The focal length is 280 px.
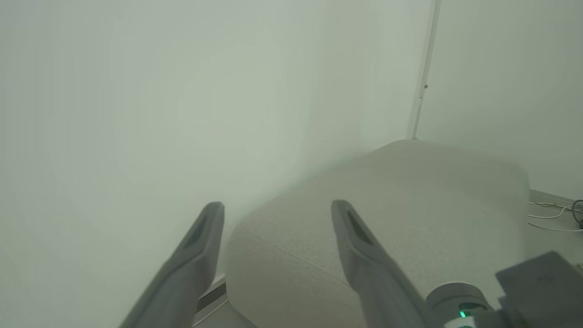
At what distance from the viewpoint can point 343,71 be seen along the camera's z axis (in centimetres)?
106.4

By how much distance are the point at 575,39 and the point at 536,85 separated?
202 mm

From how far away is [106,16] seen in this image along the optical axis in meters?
0.469

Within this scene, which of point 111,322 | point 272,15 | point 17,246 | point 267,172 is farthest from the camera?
point 267,172

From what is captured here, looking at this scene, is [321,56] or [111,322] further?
[321,56]

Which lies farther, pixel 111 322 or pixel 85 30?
pixel 111 322

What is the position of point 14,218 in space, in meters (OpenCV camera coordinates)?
(-0.459, 0.089, 0.418)

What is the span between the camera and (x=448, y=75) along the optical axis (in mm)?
1318

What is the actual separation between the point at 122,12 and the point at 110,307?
2.013ft

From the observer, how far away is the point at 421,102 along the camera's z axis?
144.0 cm

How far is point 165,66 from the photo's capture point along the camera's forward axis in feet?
1.856

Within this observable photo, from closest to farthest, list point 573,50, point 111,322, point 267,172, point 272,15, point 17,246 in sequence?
1. point 17,246
2. point 111,322
3. point 272,15
4. point 267,172
5. point 573,50

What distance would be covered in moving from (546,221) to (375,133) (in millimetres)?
904

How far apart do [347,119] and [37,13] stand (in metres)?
1.023

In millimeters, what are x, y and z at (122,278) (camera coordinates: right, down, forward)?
(-385, 261, 587)

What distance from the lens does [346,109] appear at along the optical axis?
46.19 inches

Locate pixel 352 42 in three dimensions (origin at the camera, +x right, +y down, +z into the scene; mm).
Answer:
(230, -450, 1061)

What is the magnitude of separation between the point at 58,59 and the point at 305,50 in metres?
0.627

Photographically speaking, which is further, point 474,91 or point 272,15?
point 474,91

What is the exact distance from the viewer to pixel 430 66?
4.433ft

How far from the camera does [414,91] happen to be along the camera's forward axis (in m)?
1.546

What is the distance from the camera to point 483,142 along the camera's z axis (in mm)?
1323

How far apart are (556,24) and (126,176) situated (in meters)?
1.599
